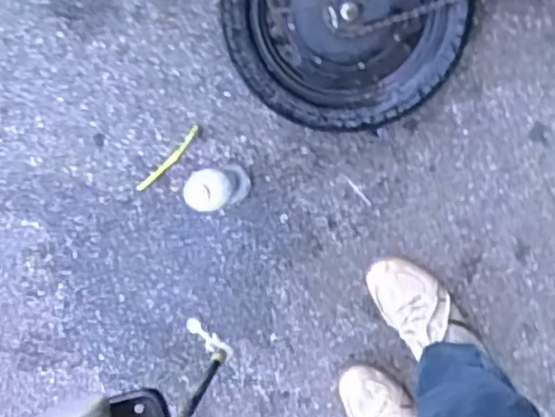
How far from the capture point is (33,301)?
117.2 centimetres

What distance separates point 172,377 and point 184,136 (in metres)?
0.425

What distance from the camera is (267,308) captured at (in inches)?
44.34

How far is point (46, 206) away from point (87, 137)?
0.466 feet

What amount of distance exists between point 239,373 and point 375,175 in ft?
1.348

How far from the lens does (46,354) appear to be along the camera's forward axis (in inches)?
46.49

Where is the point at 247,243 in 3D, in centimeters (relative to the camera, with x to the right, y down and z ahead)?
(-5.0, 6.0, 111.7)

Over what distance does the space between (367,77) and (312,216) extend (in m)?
0.243

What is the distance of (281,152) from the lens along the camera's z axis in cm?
109.3

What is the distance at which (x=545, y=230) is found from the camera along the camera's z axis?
105.3 centimetres

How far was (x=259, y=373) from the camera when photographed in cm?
113.5

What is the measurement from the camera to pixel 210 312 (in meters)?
1.140

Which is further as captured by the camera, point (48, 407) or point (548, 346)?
point (48, 407)

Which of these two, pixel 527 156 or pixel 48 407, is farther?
pixel 48 407

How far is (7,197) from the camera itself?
115.7 cm

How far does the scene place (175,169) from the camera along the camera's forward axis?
1.110 metres

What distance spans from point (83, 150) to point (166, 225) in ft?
0.637

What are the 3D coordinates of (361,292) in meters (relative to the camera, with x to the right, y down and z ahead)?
(0.140, 0.140, 1.102)

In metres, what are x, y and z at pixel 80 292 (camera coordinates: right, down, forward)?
(-0.348, 0.148, 1.159)

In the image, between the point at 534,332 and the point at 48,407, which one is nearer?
the point at 534,332

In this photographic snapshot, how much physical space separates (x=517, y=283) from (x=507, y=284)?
15 mm
